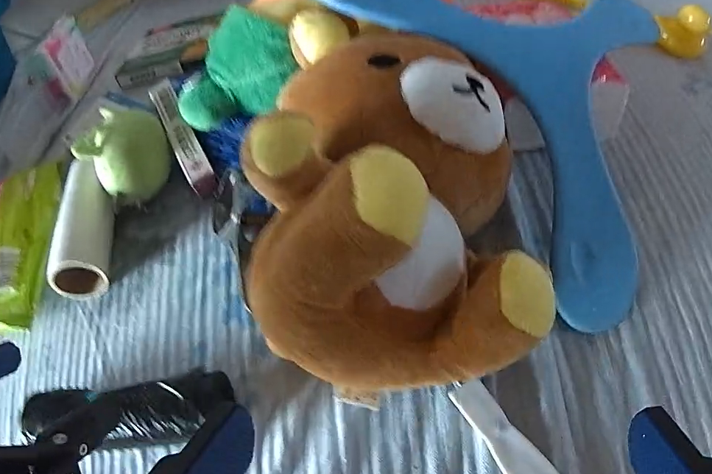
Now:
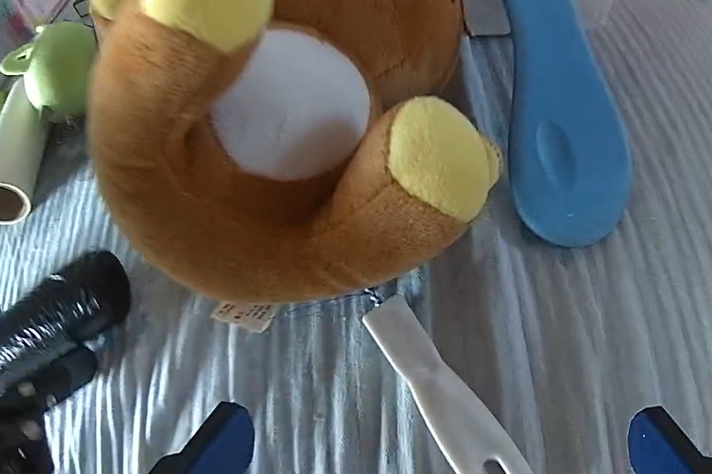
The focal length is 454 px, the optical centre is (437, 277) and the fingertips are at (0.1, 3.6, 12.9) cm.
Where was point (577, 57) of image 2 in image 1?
[599, 182]
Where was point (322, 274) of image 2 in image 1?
[445, 374]
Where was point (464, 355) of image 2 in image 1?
[521, 417]
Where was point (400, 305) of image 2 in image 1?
[477, 384]
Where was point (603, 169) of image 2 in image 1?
[618, 272]
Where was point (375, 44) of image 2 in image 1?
[460, 190]
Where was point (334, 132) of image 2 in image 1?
[448, 273]
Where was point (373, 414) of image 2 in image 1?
[457, 464]
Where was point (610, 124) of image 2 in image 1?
[623, 235]
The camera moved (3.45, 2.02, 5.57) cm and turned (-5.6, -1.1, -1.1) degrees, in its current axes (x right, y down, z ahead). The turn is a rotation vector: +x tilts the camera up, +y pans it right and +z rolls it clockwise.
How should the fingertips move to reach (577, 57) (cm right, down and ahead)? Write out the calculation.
Match in image 1: (599, 182)
Lens distortion: too large to triangulate
Depth ≈ 16.0 cm
Right of the camera ≈ 5.6 cm
Down from the camera ≈ -8.8 cm
From the fingertips = (right, down, depth) - fingertips = (5.6, -8.8, 16.0) - (0.1, 3.6, 12.9) = (5.5, -12.4, 3.1) cm
Would closing now pinch that exact spot? no
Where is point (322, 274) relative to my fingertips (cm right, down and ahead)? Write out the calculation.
Match in image 1: (445, 374)
Lens distortion: small
Corrected for the turn = (445, 374) rotated by (5.6, 1.1, 1.1) degrees = (452, 329)
Shift in x = 452 - 322 = 130 px
Pixels from centre = 452 - 437 = 15 px
Depth = (focal length · move right - pixels from centre · move ahead) / shift = (454 · 3.45 - 15 · 5.57) / 130 = (1566.3 - 83.55) / 130 = 1482.75 / 130 = 11.4 cm
Right of the camera = (x - centre x) · depth / focal length = (322 - 437) · 11.4 / 454 = -2.9 cm
Down from the camera = (y - centre y) · depth / focal length = (274 - 277) · 11.4 / 454 = -0.1 cm
From the fingertips = (right, down, depth) - fingertips = (-2.9, -0.1, 11.4) - (0.1, 3.6, 12.9) = (-3.0, -3.7, -1.5) cm
Would closing now pinch that exact spot? no
